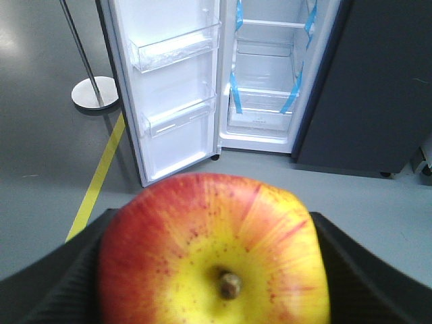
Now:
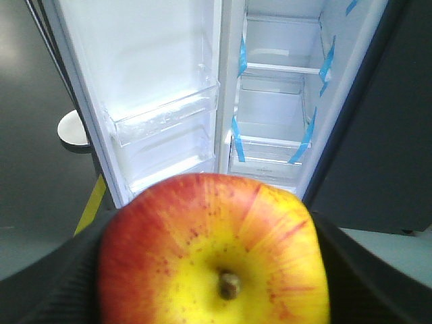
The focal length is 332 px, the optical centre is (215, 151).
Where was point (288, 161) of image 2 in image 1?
[280, 111]
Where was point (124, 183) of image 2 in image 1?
[142, 117]
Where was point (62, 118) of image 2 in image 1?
[75, 86]
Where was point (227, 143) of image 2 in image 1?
[226, 95]
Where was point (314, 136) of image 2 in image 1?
[302, 86]
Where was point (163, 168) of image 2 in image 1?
[173, 107]
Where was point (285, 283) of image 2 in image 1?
moved
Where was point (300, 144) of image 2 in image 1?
[289, 94]
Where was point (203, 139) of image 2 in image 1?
[206, 82]
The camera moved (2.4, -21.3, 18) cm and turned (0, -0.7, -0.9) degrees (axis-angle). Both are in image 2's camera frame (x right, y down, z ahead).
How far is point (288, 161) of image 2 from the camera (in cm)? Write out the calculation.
Match in image 1: (280, 111)
Lens distortion: small
Without the rotation = (280, 111) rotated by (0, 0.7, 0.9) degrees = (285, 112)
Shift in y = 112 − 161 = -49 px
Pixels from centre = 112 − 151 = -39 px
Depth = (focal length × move down − pixels from centre × move ahead) / shift = (332 × (-21.3) − (-39) × 18) / (-49) = (-7071.6 − (-702)) / (-49) = -6369.6 / (-49) = 130.0 cm
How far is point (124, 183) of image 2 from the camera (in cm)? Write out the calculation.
Match in image 1: (142, 117)
Lens distortion: small
Without the rotation = (142, 117) rotated by (0, 0.7, 0.9) degrees = (147, 116)
Shift in y = 116 − 183 = -67 px
Pixels from centre = 116 − 151 = -35 px
Depth = (focal length × move down − pixels from centre × move ahead) / shift = (332 × (-21.3) − (-35) × 18) / (-67) = (-7071.6 − (-630)) / (-67) = -6441.6 / (-67) = 96.1 cm
